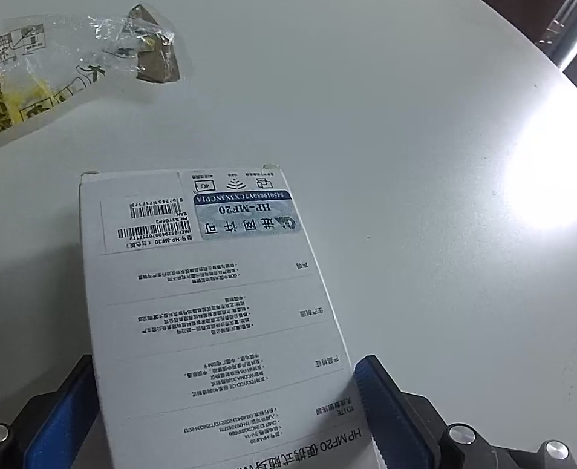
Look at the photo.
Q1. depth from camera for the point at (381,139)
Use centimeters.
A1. Estimated at 28.7 cm.

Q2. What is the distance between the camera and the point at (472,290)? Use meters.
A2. 0.242 m.

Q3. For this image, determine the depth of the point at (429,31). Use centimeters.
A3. Estimated at 46.1 cm.

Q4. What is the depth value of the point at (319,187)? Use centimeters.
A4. The depth is 23.9 cm.

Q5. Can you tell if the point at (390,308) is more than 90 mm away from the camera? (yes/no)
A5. yes

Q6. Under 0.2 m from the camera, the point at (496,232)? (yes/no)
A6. no

